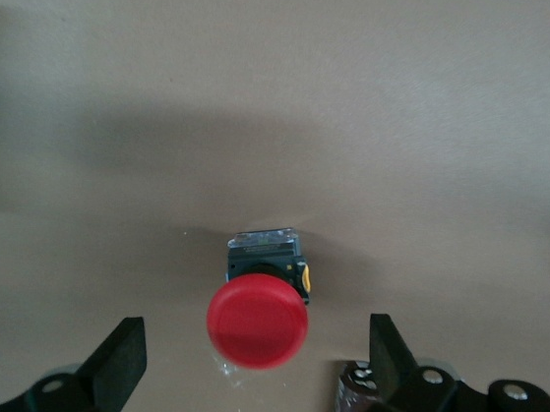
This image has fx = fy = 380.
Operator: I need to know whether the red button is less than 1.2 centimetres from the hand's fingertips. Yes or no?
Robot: no
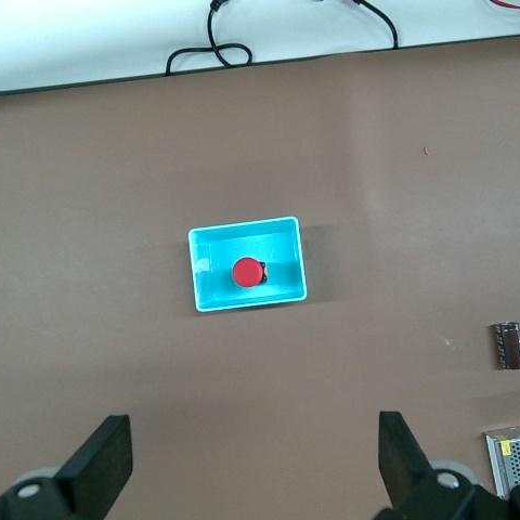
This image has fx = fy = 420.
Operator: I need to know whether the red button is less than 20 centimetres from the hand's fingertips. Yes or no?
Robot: no
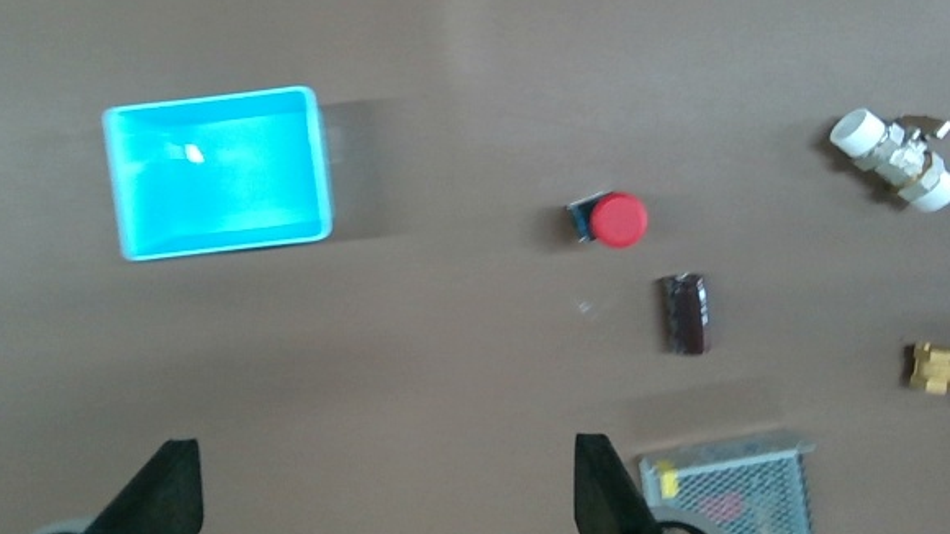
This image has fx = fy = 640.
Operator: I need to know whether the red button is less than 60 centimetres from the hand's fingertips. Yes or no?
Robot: yes
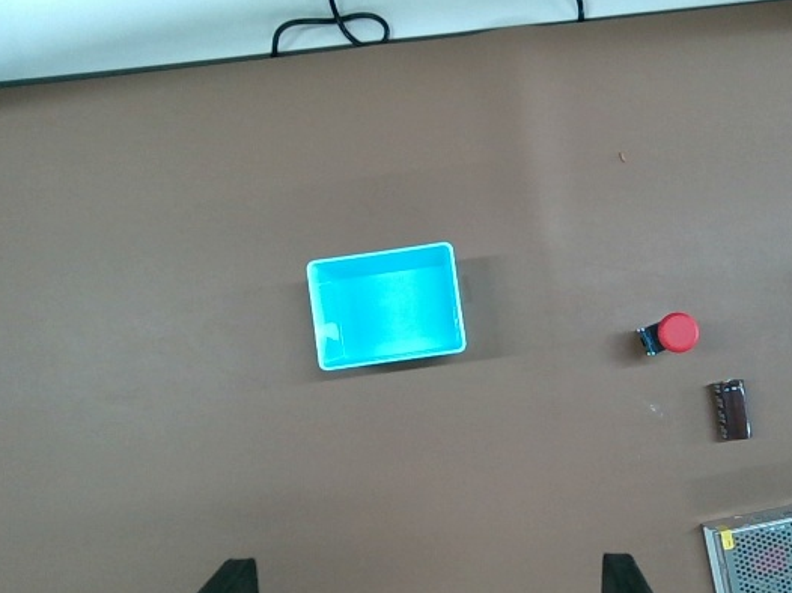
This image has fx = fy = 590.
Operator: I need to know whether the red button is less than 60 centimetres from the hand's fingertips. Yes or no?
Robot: yes
